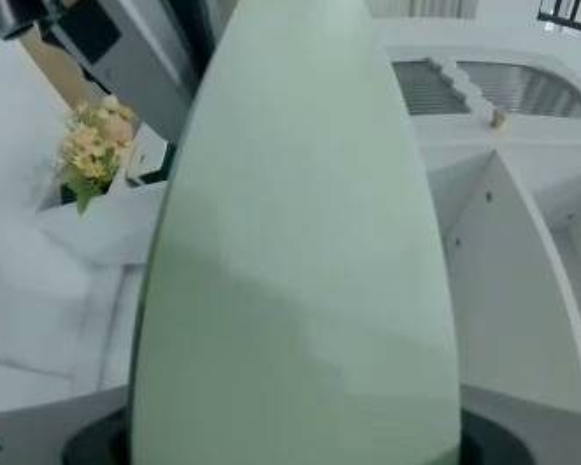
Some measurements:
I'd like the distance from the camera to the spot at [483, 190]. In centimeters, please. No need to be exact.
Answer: It's about 32 centimeters away.
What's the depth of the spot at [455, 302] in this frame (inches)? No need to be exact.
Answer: I'd estimate 16 inches.
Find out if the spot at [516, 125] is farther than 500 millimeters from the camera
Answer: no
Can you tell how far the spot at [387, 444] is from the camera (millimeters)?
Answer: I'd say 41 millimeters.
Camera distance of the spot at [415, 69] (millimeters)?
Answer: The depth is 391 millimeters.
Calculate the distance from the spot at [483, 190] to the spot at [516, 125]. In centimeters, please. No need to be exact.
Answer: Approximately 10 centimeters.
